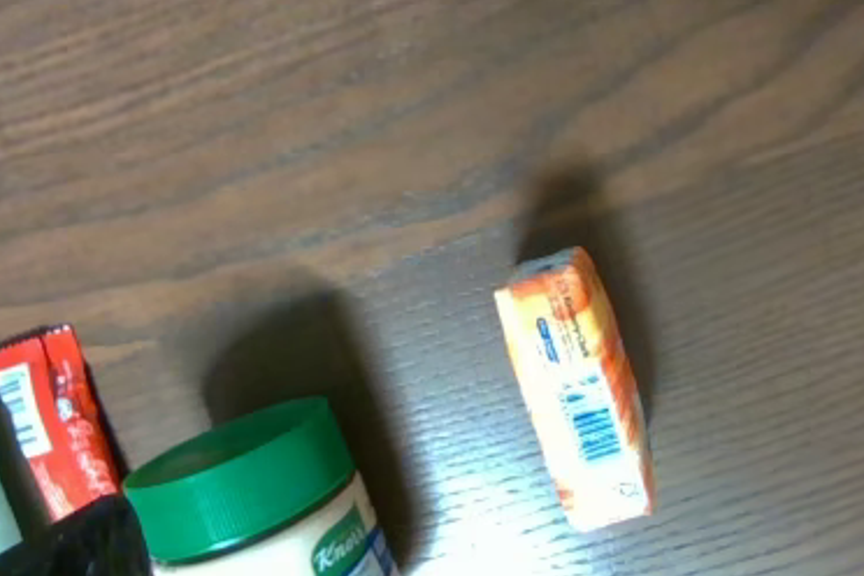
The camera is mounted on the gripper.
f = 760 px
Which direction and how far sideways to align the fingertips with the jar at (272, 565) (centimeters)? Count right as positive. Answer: -6.5
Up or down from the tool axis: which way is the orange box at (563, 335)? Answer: down
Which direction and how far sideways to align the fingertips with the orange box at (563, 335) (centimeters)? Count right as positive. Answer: +1.5
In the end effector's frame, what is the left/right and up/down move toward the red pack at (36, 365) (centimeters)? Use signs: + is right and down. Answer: [-17.0, +7.1]
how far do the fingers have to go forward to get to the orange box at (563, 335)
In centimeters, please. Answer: 10.8
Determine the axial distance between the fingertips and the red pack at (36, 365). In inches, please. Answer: 6.2
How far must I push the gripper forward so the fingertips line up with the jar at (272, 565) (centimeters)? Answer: 8.3
